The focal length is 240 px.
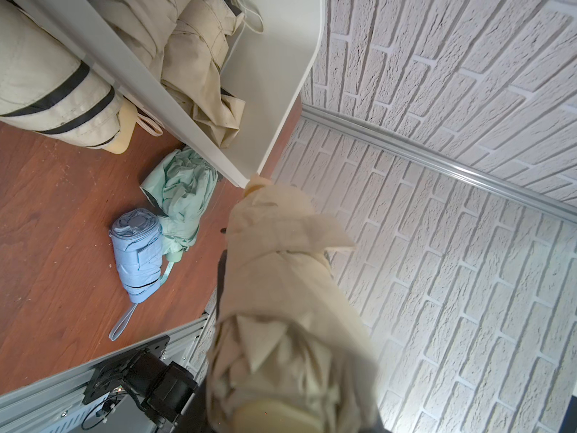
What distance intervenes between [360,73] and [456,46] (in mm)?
212

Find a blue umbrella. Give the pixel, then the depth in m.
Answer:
(137, 254), 0.316 m

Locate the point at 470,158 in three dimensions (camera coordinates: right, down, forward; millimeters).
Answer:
(506, -150, 715)

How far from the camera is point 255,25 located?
319mm

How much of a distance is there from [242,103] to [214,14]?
0.09 m

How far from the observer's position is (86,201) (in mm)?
264

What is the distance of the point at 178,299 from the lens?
55.5 cm

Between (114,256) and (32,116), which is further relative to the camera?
(114,256)

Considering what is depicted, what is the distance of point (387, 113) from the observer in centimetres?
73.3

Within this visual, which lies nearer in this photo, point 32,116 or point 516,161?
point 32,116

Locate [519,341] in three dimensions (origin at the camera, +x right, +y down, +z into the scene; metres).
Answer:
(0.595, 0.302, 0.653)

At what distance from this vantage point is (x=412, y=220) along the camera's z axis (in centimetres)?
75.3

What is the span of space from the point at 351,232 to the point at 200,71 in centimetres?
62.6

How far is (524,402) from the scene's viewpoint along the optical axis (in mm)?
626

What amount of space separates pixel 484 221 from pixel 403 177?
9.57 inches

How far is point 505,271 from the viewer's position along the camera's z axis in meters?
0.69

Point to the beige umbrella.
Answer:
(281, 300)

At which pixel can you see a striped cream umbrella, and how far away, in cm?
(19, 74), 14.6 cm

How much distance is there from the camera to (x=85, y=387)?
37.7 cm

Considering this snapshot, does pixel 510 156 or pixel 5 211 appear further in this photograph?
pixel 510 156
